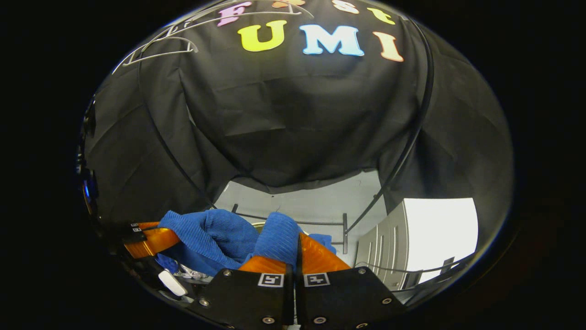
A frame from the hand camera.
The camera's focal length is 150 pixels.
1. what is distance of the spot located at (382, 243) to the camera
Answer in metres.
0.477
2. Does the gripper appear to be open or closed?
It appears closed.
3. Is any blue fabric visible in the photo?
Yes, blue fabric is visible.
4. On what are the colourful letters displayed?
The colourful letters are on the black backdrop.
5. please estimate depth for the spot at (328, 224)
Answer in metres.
1.065
